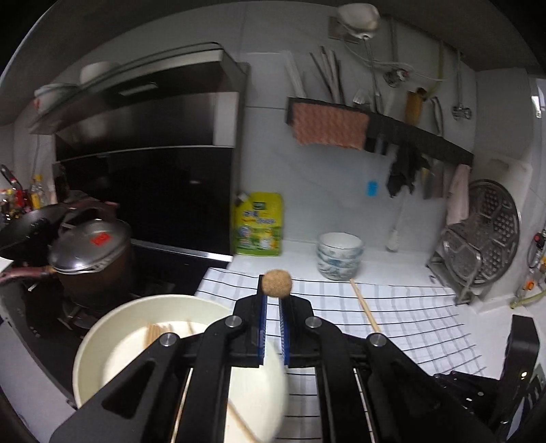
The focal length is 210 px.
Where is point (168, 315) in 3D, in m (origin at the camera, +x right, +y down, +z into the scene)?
(-0.182, 0.152, 0.309)

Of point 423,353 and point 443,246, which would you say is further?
point 443,246

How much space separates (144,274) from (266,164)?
0.41 meters

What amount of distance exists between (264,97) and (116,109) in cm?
43.5

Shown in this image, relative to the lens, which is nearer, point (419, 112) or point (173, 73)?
point (173, 73)

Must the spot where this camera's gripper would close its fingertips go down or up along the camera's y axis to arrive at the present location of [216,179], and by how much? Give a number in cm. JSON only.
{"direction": "up", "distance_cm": 15.2}

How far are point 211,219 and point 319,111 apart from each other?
368mm

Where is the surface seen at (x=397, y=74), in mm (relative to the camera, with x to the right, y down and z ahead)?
(308, -382, 343)

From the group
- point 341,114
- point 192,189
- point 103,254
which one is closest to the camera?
point 103,254

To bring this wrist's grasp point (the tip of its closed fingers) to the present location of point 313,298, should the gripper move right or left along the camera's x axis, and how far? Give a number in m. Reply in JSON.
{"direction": "right", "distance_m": 0.091}

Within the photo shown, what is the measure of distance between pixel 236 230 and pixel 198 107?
0.34m

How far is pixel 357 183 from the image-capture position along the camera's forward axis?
0.53 meters

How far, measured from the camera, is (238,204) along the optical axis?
566mm

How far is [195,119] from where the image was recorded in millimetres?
419

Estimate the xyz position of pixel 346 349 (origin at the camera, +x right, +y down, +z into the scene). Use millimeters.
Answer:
(26, 42, 61)

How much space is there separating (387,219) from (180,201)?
23.18 inches

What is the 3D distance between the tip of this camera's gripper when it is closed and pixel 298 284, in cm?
35.5

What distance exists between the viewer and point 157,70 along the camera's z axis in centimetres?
25.1

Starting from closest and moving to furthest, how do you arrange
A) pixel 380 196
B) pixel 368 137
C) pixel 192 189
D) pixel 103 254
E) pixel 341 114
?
1. pixel 103 254
2. pixel 341 114
3. pixel 368 137
4. pixel 192 189
5. pixel 380 196

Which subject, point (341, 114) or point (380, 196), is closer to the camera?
point (341, 114)

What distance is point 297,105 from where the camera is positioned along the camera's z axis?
1.221 feet

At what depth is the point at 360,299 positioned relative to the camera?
0.43 m

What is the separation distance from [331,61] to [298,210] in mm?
410

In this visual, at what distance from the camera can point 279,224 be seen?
57.9 centimetres

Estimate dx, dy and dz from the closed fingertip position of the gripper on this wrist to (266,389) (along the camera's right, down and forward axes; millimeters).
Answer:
(-9, 193, 100)

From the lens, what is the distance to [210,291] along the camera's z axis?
1.398 feet

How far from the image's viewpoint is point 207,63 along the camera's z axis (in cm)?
25.7
